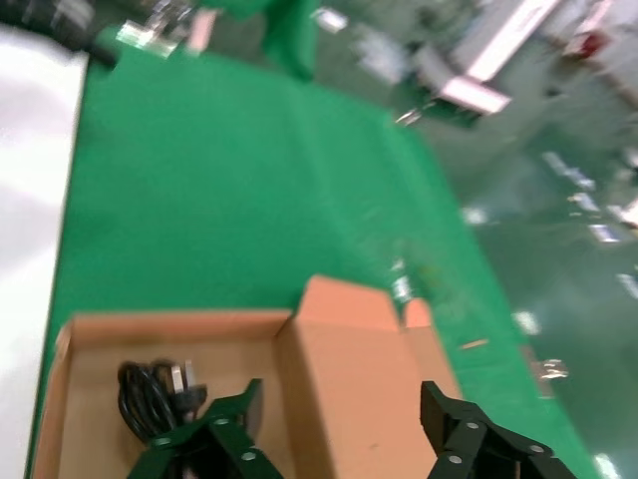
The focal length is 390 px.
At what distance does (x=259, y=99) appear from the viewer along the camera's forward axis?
2.021ft

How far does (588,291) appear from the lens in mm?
2408

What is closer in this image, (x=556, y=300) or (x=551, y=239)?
(x=556, y=300)

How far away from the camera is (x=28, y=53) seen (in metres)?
0.431

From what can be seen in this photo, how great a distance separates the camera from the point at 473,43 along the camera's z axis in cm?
261.0

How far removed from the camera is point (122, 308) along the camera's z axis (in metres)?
0.334

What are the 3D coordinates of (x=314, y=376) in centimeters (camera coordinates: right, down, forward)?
(-0.6, 11.4, 32.9)

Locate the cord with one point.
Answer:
[150, 392]

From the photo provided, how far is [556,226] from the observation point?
2.742m

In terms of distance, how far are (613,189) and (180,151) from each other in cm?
431.6

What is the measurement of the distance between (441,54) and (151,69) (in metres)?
2.773

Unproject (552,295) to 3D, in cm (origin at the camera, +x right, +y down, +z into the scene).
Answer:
(131.2, 30.5, 219.5)

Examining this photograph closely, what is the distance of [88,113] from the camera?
430mm

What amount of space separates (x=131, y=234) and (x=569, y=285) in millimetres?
2603

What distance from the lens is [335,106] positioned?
71.5 centimetres

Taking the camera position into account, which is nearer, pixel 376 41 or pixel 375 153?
pixel 375 153

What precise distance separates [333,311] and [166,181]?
234 millimetres

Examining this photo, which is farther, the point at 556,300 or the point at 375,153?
the point at 556,300
